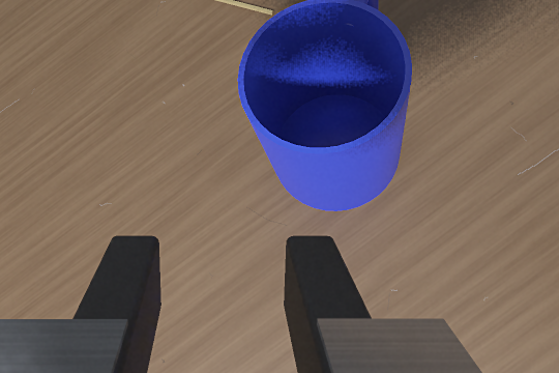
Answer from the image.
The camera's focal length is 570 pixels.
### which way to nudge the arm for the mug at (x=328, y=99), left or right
right

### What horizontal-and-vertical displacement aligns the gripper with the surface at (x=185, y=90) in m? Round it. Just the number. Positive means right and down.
[-0.03, +0.00]

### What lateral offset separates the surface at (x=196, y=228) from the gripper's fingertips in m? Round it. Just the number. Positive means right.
-0.02

